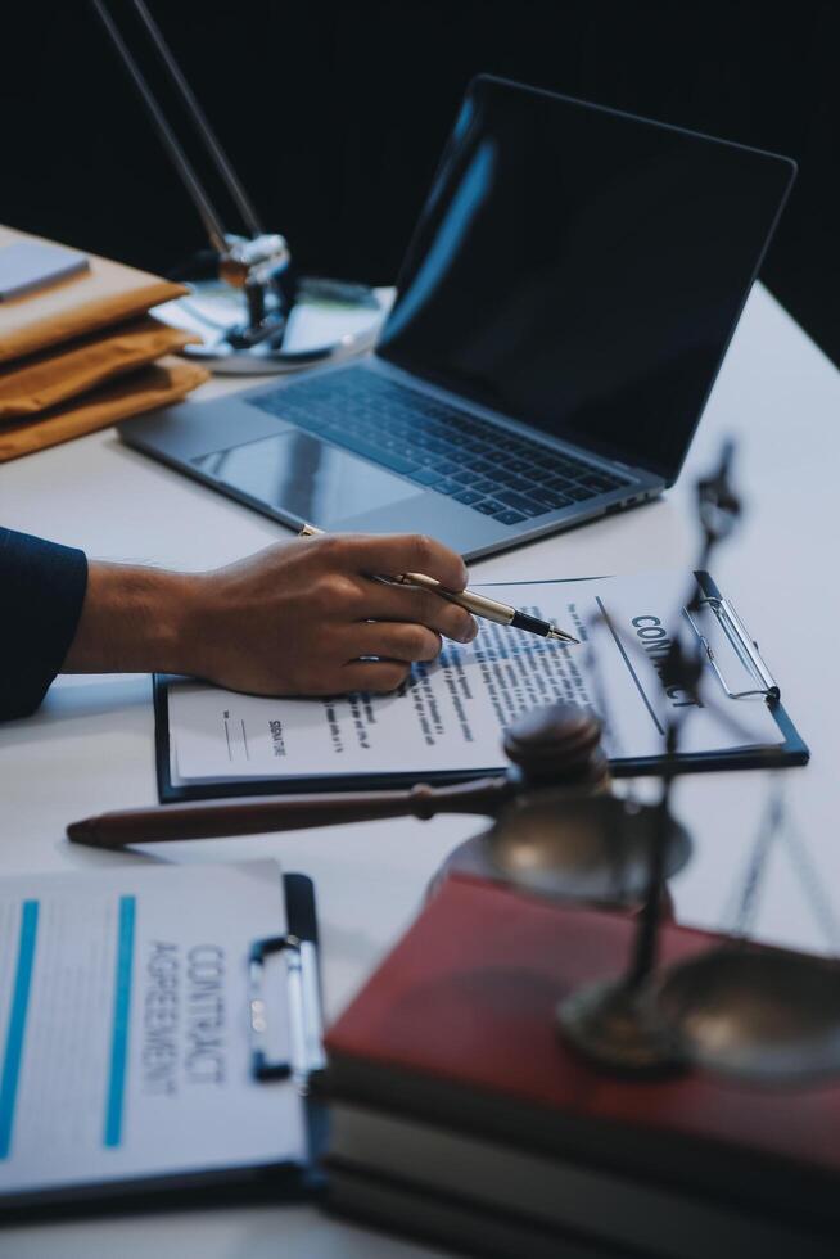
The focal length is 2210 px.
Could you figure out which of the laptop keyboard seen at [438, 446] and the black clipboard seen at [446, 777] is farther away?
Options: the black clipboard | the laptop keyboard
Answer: the laptop keyboard
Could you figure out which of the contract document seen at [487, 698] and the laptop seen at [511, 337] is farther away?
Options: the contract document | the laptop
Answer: the laptop
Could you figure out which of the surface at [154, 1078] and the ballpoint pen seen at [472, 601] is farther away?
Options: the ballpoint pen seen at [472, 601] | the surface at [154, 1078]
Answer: the ballpoint pen seen at [472, 601]
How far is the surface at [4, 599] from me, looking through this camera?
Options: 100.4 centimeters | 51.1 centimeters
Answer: 100.4 centimeters
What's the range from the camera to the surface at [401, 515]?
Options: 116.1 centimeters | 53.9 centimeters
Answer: 116.1 centimeters
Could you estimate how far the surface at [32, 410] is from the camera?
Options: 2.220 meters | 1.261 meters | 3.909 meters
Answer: 1.261 meters
